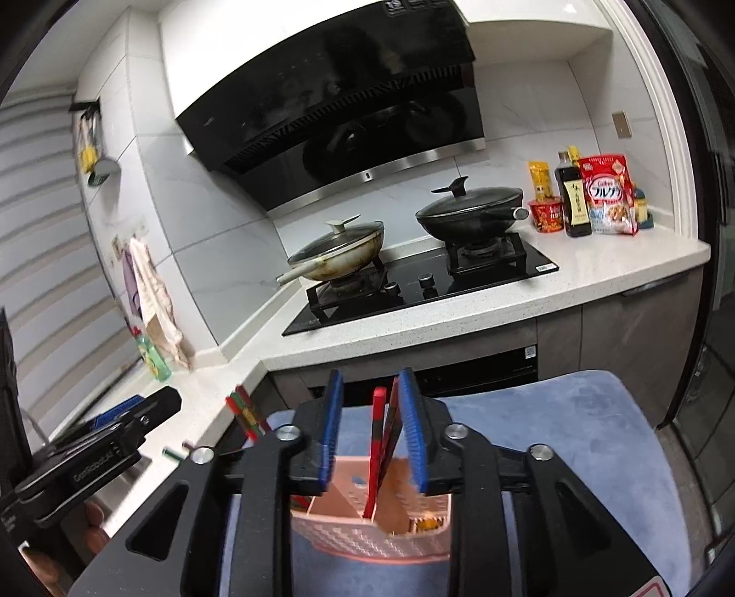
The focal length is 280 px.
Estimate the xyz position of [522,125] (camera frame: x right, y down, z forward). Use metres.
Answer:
(0.575, -0.690, 0.792)

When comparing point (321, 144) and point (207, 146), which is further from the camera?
point (321, 144)

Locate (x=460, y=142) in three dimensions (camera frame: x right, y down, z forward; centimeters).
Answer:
(31.5, -57.4, 82.5)

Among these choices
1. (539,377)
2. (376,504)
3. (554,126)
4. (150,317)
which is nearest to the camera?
(376,504)

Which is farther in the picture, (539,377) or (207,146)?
(207,146)

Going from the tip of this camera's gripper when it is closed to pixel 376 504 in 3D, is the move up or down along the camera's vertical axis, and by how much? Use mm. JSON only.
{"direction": "down", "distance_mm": 128}

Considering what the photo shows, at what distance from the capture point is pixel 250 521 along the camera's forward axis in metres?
0.046

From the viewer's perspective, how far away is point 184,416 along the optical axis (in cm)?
54.5

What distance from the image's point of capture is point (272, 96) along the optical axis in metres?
0.596

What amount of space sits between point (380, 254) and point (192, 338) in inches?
29.70

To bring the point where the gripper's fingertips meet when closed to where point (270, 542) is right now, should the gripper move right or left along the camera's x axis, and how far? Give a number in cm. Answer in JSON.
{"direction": "left", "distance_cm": 2.2}

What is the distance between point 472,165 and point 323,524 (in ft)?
3.598

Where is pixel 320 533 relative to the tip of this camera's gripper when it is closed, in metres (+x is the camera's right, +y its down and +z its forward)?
(-0.048, 0.180, 0.080)

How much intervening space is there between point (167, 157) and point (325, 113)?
509mm

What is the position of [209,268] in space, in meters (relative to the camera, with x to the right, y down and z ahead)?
(-0.483, -0.123, 0.761)

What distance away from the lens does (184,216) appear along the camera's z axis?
68.2 cm

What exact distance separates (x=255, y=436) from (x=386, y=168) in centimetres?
94.3

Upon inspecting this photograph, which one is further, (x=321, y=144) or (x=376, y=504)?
(x=321, y=144)

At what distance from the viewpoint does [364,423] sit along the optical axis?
46.0cm

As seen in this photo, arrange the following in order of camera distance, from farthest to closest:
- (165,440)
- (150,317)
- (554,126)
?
(554,126), (150,317), (165,440)

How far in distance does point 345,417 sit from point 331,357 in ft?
0.611

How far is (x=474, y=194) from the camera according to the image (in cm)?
67.3

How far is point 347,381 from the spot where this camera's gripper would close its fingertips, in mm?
579

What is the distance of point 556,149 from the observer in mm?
798

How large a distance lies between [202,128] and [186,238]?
362mm

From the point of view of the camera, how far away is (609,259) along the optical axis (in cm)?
50.6

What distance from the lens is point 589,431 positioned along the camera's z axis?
271 millimetres
